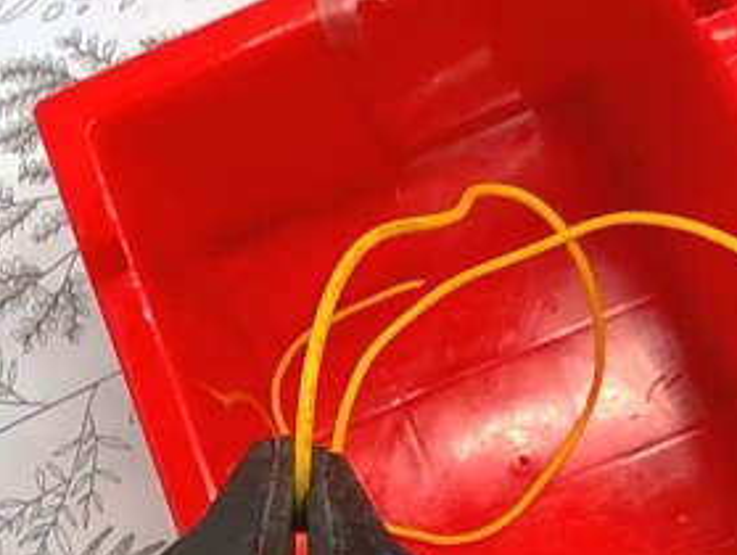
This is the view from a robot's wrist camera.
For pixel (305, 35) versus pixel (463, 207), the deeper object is pixel (463, 207).
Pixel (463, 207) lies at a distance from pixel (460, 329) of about 3 cm.
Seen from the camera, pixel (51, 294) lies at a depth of 26 cm.
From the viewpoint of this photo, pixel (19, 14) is 28 cm away.
